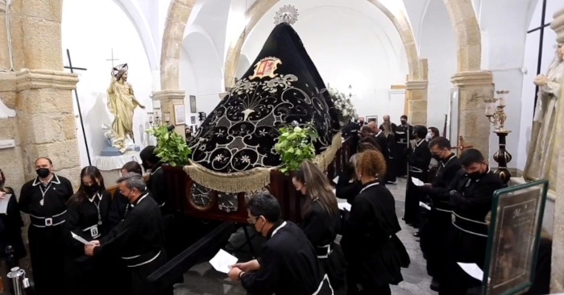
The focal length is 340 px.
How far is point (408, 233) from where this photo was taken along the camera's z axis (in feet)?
16.0

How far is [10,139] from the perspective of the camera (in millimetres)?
3680

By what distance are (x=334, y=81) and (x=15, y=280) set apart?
13131 mm

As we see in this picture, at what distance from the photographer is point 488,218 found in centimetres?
286

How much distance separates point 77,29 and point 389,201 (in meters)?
5.84

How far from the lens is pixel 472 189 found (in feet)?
8.98

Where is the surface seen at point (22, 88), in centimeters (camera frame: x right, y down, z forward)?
(-277, -63, 366)

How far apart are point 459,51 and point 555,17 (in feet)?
9.34

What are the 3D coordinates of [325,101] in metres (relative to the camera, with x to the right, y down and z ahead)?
(0.58, -0.61, 4.59)

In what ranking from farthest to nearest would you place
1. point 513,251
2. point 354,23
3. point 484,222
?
point 354,23
point 484,222
point 513,251

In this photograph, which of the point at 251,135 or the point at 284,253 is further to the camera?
the point at 251,135

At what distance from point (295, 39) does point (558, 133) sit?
341cm

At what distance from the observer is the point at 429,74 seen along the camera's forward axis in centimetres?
1017

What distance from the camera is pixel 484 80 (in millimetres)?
5102

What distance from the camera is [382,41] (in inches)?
528

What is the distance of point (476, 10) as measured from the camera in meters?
5.16

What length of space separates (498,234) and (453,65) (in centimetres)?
946

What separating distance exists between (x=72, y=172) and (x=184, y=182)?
1430 millimetres

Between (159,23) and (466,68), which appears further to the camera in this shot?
(159,23)

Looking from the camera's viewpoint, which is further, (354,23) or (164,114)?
(354,23)

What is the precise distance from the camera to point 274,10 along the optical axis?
40.5ft

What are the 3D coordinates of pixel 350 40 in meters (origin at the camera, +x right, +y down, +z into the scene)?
(2.79, -4.32, 13.86)

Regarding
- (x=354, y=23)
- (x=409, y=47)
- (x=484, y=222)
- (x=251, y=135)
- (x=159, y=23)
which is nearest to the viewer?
(x=484, y=222)
